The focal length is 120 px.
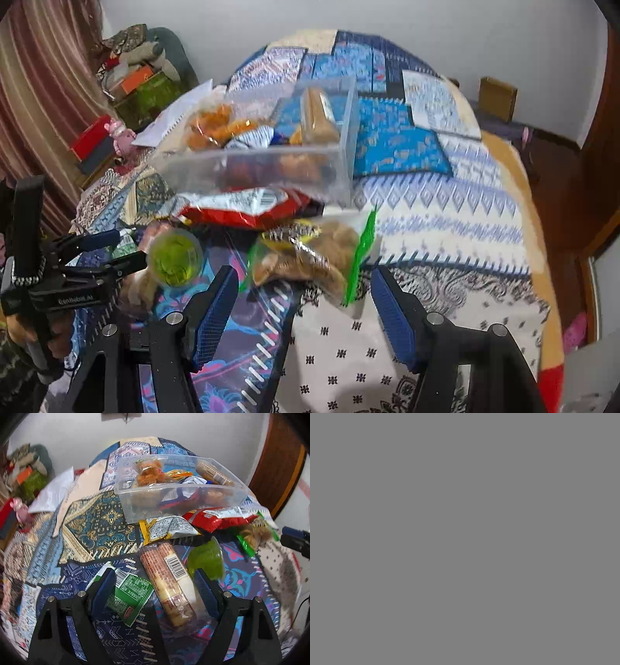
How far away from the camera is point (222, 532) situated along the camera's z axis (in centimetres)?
18.8

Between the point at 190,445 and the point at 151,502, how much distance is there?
4.773ft

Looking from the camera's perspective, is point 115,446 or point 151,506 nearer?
point 151,506

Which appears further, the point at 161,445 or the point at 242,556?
the point at 161,445

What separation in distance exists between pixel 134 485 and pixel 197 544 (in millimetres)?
139

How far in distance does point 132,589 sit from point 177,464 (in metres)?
0.304

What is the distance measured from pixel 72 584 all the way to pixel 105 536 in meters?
0.095

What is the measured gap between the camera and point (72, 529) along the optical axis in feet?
0.628

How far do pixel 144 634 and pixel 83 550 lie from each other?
15.2 centimetres

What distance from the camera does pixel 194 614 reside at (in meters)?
0.097

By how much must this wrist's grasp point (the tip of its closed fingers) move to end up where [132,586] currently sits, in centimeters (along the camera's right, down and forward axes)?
(-2.5, 1.7, -1.1)

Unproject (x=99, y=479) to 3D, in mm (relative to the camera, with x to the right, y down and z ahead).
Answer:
(-173, -182, 308)

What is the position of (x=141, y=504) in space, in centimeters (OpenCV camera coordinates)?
(-2.1, -5.0, 17.1)

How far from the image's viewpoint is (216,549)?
116 mm

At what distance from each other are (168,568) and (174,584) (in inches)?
0.81

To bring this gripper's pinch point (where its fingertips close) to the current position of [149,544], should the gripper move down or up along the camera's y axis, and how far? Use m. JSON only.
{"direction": "up", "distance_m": 0.027}

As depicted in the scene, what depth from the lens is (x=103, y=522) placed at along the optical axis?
0.204m

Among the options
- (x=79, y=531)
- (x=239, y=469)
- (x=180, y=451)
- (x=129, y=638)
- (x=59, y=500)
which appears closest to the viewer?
(x=129, y=638)

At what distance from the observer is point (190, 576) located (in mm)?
123

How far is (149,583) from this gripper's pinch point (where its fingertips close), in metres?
0.019

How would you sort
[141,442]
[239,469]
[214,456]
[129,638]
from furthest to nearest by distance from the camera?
[239,469] > [214,456] > [141,442] > [129,638]

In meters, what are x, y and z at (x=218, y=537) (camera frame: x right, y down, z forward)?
(0.108, -0.002, 0.182)

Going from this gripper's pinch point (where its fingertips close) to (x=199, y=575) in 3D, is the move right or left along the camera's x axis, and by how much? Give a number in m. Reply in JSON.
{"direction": "right", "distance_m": 0.038}

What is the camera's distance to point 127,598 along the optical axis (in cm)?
11.0

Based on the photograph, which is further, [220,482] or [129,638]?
[220,482]

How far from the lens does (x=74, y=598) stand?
0.061 meters

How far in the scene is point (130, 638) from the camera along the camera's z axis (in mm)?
93
